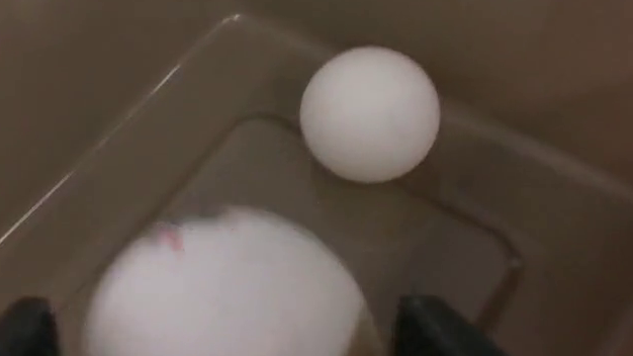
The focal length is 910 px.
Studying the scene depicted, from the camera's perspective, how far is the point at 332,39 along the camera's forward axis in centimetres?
34.4

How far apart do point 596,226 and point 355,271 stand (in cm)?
7.4

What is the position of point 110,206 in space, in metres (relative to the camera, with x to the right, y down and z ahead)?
(-0.071, 0.010, 0.313)

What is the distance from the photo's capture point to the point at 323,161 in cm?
30.4

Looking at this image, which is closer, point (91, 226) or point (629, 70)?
point (629, 70)

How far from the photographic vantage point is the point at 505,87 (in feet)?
1.01

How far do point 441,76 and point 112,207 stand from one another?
0.403 ft

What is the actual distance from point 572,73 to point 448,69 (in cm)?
4.4

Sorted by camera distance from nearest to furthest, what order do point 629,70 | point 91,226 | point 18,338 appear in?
point 18,338, point 629,70, point 91,226

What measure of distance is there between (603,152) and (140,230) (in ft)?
0.49

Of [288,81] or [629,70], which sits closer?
[629,70]

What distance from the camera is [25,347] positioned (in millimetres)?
97

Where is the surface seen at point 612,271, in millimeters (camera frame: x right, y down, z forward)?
(85, 27, 282)

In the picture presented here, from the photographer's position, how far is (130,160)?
0.33 metres

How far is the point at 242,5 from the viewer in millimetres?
350

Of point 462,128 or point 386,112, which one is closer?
point 386,112

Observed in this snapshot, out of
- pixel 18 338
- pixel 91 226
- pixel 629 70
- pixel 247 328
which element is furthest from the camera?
pixel 91 226

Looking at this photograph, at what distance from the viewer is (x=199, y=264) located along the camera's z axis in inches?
4.90

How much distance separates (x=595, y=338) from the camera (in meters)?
0.27

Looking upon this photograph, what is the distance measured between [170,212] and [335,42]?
92mm

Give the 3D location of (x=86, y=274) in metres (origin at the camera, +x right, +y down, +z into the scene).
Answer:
(-0.076, 0.032, 0.297)

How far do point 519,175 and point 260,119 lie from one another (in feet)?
0.30

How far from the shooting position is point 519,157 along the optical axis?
0.31 metres
